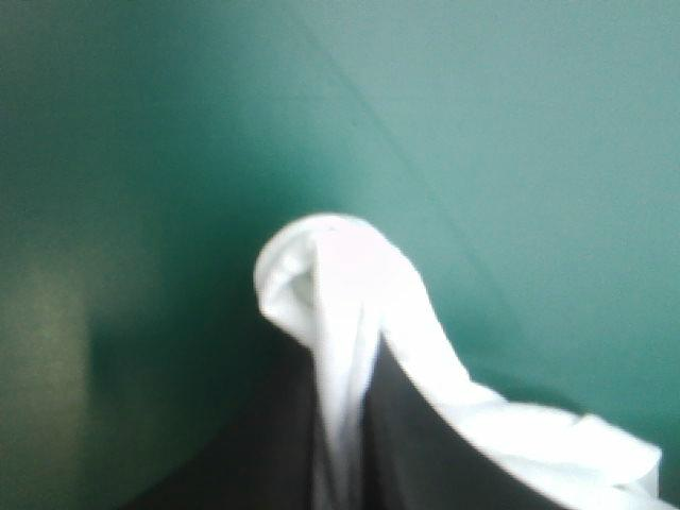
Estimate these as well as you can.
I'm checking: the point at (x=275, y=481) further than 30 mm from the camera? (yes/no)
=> Yes
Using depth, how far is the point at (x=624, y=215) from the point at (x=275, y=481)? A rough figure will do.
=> 108 mm
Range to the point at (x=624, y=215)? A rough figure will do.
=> 130 mm
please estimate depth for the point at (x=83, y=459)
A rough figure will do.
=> 125 mm
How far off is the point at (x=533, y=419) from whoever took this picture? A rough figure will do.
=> 128 mm
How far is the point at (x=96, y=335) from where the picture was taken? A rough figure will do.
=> 123 mm
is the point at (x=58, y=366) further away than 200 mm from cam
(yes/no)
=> No
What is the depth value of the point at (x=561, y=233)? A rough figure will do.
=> 129 mm
